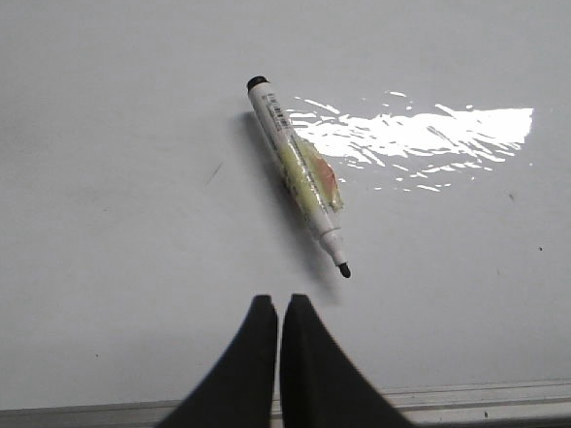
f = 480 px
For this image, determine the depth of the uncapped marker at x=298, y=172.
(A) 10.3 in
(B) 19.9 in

A

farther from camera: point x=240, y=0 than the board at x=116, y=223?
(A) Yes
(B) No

A

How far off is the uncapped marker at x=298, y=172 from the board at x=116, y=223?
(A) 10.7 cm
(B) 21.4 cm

A

